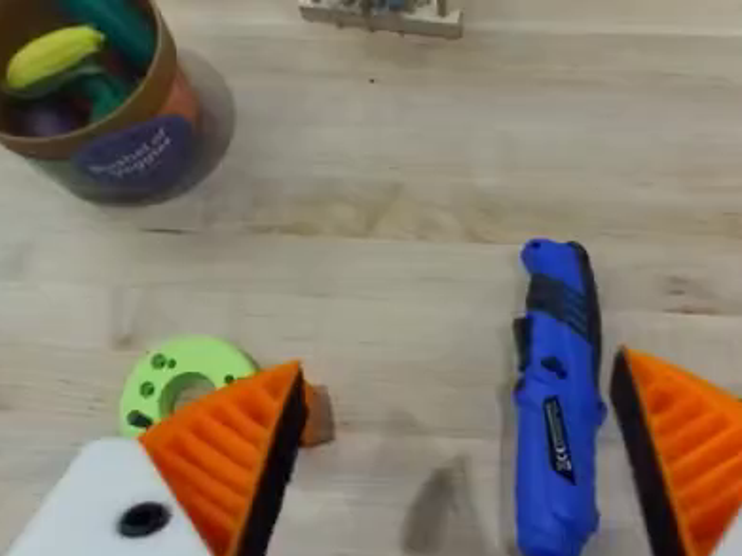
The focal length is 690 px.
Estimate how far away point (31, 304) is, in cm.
48.5
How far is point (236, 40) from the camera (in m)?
0.55
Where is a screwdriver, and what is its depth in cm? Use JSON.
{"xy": [555, 389], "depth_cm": 41.2}
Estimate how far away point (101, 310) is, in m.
0.48
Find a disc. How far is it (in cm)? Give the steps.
Location: (179, 378)
Opposite edges: (120, 404), (232, 345)
Size in the image = √((232 - 120)² + (404 - 345)²) = 127 px
Actual size ≈ 7.9 cm
Distance = focal length · actual size / size in the image = 690 · 7.9 / 127 = 42.9 cm
